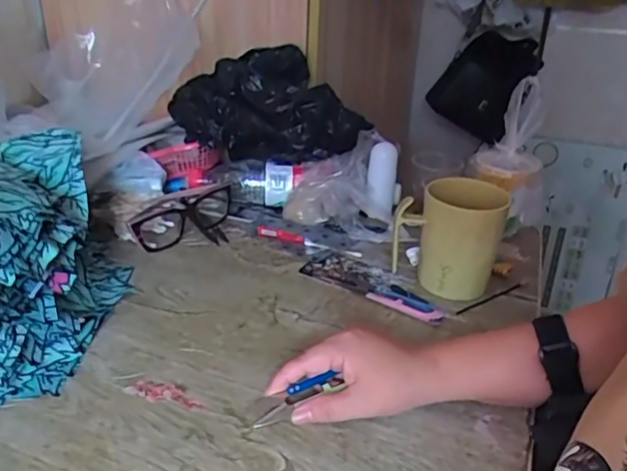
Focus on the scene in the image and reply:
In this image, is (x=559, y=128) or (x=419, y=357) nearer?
(x=419, y=357)

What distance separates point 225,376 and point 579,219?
1313mm

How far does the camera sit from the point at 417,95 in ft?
5.898

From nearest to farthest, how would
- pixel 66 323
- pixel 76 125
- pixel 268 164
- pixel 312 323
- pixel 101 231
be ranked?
pixel 66 323 → pixel 312 323 → pixel 101 231 → pixel 268 164 → pixel 76 125

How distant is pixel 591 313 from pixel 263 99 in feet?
1.521

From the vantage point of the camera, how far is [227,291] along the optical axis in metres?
0.590

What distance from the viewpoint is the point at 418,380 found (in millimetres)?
431

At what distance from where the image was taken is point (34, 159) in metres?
0.587

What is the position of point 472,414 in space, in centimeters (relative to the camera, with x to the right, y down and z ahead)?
(12.6, 14.2, 45.2)

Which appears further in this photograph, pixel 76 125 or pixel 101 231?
pixel 76 125

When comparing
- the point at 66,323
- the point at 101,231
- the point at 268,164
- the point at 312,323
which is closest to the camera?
the point at 66,323

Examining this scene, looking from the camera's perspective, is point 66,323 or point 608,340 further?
point 66,323

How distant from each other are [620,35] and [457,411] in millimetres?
1314

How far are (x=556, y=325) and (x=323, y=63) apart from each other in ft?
1.812

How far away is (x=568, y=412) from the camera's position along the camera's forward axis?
1.355 ft

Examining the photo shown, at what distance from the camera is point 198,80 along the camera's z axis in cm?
80.6

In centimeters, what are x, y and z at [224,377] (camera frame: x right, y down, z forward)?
(-7.4, 11.8, 47.5)

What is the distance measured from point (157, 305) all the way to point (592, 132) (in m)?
1.301

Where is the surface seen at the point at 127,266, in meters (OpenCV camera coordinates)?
(-0.202, 0.034, 0.618)

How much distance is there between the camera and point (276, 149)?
74.1 cm

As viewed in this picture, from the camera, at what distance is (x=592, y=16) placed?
140.6cm

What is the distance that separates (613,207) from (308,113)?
110.6 centimetres

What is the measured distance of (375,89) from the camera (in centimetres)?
108.0
